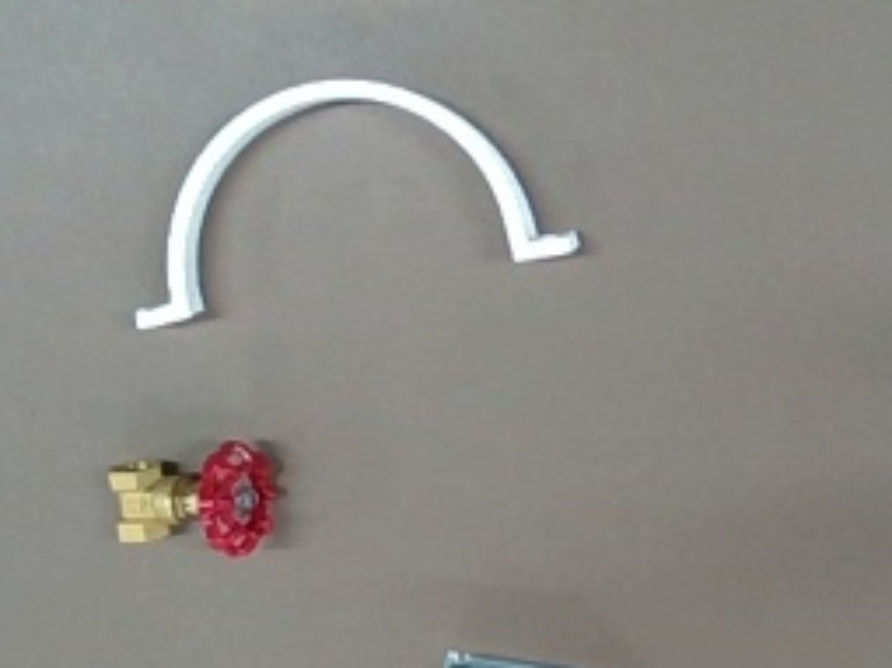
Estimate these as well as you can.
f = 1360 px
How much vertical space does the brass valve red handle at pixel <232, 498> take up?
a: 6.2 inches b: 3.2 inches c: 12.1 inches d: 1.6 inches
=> d
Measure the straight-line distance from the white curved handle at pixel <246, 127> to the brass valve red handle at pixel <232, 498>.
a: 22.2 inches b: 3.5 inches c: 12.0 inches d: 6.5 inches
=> d
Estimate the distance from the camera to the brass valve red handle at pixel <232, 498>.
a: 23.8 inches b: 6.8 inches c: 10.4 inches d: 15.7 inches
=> a
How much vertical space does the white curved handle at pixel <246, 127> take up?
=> 1.0 inches
